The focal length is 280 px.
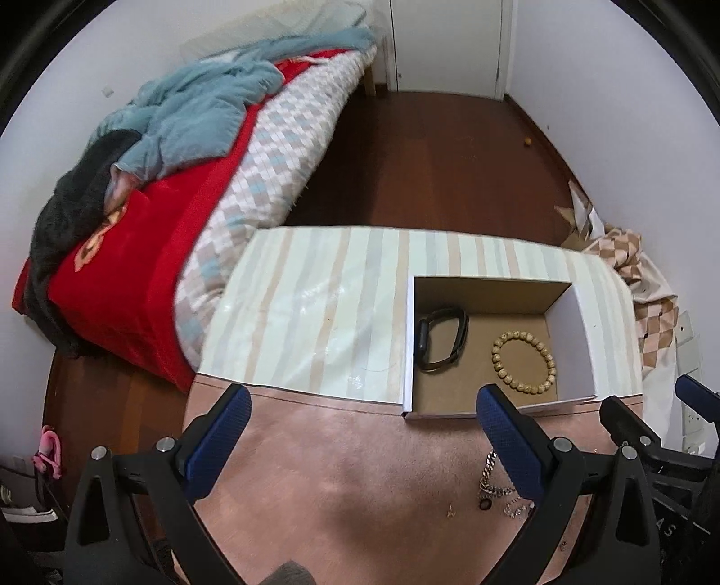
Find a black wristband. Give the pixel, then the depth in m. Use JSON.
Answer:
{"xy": [438, 339], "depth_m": 0.279}

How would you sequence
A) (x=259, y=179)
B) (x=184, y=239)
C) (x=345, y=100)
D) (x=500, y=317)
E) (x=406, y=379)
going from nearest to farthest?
(x=406, y=379)
(x=500, y=317)
(x=184, y=239)
(x=259, y=179)
(x=345, y=100)

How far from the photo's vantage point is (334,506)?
0.691 feet

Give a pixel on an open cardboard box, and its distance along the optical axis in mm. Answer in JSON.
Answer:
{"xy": [409, 341], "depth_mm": 212}

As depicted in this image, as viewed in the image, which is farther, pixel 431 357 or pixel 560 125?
pixel 560 125

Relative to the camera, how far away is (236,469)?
0.231m

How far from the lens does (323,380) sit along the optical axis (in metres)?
0.273

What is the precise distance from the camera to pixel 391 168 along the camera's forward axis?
1114 mm

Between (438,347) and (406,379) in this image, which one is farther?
(438,347)

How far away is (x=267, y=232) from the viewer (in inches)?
15.10

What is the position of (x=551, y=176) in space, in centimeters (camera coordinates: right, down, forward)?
(96.0, -65.4, 104.4)

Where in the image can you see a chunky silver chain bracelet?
(491, 476)

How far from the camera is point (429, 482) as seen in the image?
21.4cm

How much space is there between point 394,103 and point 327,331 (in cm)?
187.2

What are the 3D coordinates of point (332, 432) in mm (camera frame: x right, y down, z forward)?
(-29, 124, 247)

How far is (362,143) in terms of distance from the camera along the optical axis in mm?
1241

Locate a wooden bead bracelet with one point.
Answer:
(525, 358)

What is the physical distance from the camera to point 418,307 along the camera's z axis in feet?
0.919

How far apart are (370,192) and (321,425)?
975 mm

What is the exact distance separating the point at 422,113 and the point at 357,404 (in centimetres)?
176.6

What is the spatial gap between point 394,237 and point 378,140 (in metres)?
1.178
